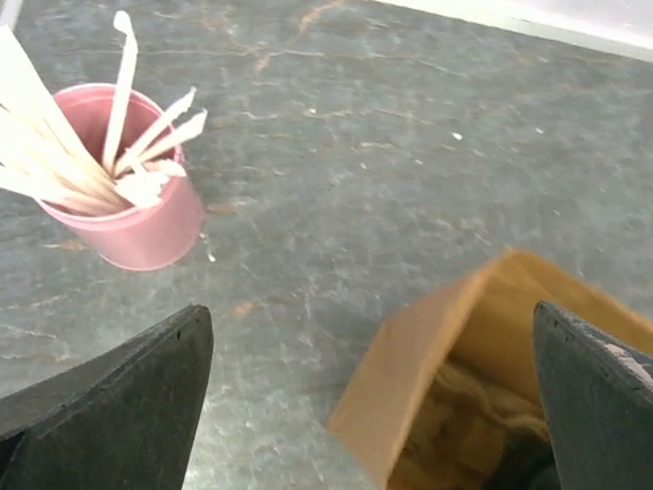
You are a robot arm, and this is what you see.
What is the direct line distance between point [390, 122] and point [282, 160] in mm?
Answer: 123 millimeters.
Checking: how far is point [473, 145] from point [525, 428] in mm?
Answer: 298 millimeters.
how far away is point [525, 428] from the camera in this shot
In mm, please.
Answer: 500 millimeters.
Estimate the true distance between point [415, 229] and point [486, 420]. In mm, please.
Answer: 198 millimeters.
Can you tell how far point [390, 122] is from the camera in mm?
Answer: 611 millimeters.
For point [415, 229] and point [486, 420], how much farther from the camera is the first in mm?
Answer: 83 millimeters.
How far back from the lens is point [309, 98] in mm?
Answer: 609 millimeters.
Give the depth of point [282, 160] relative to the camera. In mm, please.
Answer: 588 millimeters.
